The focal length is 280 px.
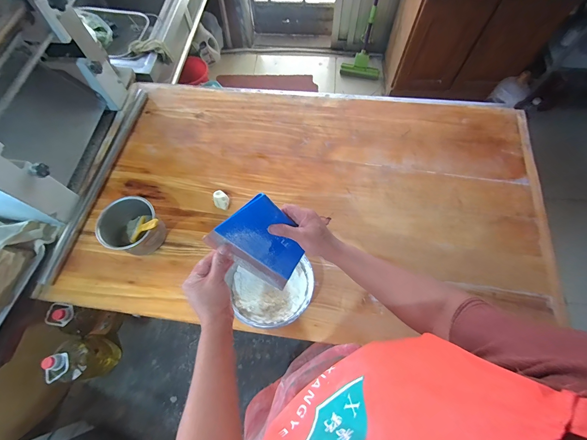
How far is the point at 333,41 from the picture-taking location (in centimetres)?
235.0

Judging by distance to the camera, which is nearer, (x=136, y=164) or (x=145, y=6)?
(x=136, y=164)

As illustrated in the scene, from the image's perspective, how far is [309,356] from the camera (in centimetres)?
65.5

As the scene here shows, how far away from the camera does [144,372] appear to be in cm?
138.4

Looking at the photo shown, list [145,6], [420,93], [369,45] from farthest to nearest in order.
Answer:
[369,45]
[420,93]
[145,6]

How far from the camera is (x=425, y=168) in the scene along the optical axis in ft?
2.691

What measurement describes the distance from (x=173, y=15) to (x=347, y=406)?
159.2 centimetres

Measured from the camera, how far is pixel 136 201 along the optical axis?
675 mm

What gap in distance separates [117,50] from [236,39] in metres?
1.199

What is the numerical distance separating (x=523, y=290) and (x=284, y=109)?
0.830 meters

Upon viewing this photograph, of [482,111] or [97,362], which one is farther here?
[97,362]

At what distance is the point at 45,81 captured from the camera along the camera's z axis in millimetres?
785

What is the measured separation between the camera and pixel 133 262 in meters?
0.712

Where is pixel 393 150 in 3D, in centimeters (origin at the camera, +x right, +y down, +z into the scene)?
(30.4, -20.9, 85.0)

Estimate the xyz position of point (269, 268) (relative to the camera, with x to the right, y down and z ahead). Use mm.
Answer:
(-47, 94, 521)

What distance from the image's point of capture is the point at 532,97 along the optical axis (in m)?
1.898

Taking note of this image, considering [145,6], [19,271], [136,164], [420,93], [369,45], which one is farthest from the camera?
[369,45]

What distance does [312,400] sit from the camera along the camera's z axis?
0.309 metres

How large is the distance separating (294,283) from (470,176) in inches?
23.47

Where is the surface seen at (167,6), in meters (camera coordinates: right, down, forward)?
(-0.567, -0.956, 1.261)

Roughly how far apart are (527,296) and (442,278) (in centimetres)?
19.1

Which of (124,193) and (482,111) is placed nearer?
(124,193)

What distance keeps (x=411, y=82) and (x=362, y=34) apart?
626mm
